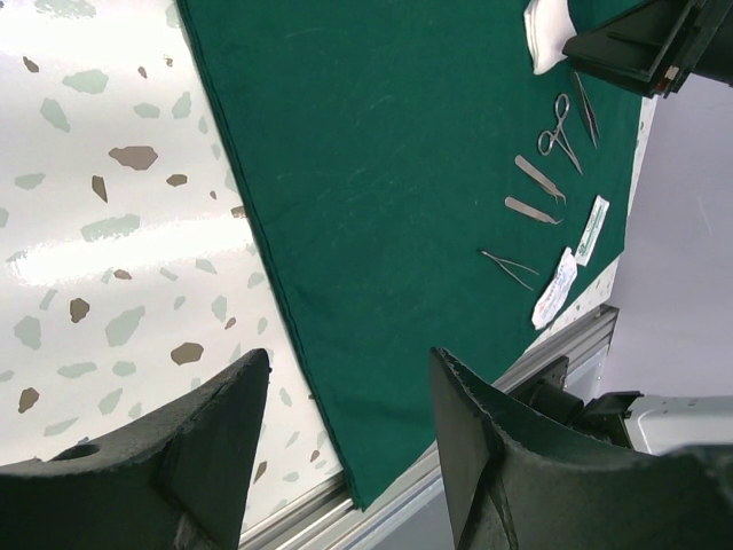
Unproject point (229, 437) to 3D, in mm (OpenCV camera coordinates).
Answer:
(-34, 37, 104)

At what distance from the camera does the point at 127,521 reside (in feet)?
0.198

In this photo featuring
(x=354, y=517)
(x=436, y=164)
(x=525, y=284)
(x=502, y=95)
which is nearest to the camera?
(x=436, y=164)

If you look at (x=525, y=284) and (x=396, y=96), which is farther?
(x=525, y=284)

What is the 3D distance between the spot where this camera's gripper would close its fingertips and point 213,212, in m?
0.142

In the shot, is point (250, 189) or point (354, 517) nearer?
point (250, 189)

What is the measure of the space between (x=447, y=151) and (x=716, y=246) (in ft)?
1.848

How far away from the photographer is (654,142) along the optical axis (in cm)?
69.8

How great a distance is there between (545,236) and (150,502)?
0.524m

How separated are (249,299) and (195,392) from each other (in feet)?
0.591

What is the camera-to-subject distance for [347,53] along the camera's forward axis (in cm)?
27.4

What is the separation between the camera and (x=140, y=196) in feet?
0.722

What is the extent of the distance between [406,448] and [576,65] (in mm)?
410

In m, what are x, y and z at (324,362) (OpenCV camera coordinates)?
(-0.037, 0.063, 0.336)

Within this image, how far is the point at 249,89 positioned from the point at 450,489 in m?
0.217

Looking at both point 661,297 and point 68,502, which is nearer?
point 68,502

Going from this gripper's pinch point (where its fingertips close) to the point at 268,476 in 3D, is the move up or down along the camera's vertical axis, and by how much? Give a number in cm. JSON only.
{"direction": "down", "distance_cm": 12.6}

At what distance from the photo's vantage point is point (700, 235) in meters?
0.688

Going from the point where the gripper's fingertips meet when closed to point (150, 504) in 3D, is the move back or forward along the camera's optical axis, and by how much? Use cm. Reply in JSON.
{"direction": "back", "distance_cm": 8.2}

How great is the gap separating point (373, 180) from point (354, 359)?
141 millimetres

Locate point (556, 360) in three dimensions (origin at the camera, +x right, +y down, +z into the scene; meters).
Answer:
(0.276, 0.123, 0.673)

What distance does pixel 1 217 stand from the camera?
18.6cm

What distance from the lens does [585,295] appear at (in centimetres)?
68.4

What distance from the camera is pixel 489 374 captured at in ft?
1.746

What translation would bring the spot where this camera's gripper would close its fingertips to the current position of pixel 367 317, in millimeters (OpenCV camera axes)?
(3, 7, 207)

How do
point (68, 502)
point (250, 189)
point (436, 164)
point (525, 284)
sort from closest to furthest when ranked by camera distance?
point (68, 502), point (250, 189), point (436, 164), point (525, 284)

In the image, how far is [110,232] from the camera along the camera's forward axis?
21.6cm
